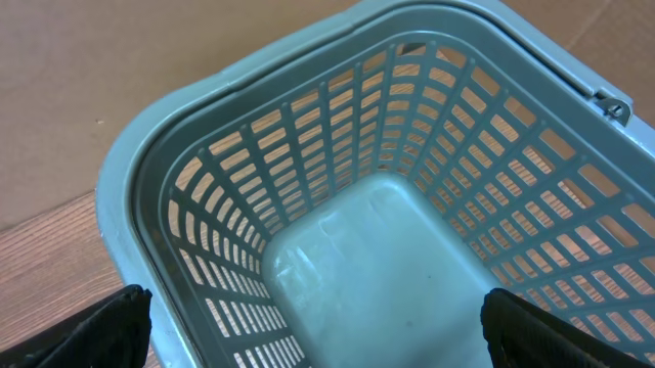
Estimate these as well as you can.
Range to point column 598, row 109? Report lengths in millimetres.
201
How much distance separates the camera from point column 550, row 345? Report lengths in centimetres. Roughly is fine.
7
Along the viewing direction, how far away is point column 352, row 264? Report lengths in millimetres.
414
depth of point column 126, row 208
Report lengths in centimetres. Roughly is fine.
18
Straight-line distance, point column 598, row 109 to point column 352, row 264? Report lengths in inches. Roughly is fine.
11
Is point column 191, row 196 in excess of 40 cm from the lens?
No
